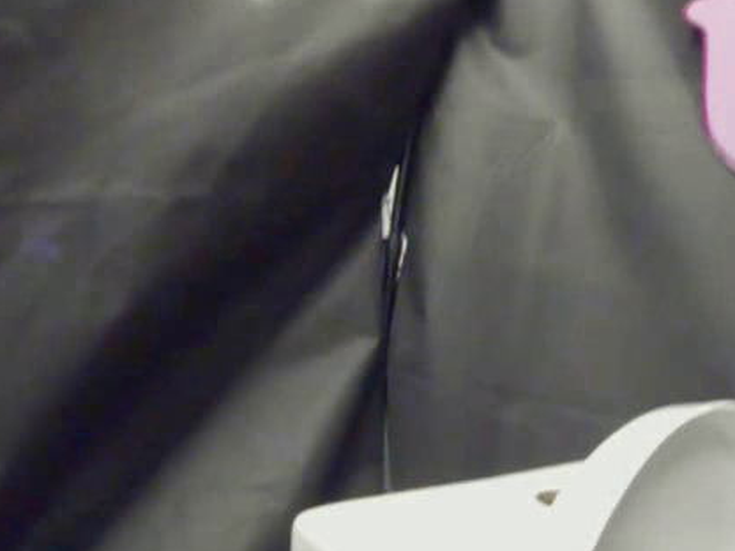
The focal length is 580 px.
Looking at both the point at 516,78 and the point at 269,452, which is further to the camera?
the point at 516,78

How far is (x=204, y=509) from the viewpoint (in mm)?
514

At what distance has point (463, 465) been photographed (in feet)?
2.22

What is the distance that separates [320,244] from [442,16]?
0.39 meters

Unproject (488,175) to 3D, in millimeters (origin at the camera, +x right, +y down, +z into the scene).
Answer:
(146, -148, 721)

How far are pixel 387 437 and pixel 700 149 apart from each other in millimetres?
565

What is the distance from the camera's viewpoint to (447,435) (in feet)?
2.28

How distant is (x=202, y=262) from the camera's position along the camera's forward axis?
0.56m

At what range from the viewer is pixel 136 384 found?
0.52 m

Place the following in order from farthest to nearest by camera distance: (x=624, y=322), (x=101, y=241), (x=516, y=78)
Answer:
(x=516, y=78) → (x=624, y=322) → (x=101, y=241)

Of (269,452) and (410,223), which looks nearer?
(269,452)

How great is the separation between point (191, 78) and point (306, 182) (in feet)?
0.63

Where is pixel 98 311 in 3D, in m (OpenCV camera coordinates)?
(-0.253, 0.023, 0.494)

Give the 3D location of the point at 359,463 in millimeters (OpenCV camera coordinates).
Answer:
(-18, 261, 684)

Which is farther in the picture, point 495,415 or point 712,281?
point 495,415

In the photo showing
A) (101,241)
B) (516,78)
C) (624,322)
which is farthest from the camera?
(516,78)

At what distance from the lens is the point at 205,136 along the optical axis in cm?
55.9

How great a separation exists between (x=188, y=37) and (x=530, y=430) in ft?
2.14

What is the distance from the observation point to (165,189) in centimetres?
53.6

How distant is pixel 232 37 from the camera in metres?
0.57

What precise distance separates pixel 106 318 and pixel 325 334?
263mm

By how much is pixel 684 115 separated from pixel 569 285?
0.28 m

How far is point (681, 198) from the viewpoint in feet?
1.90
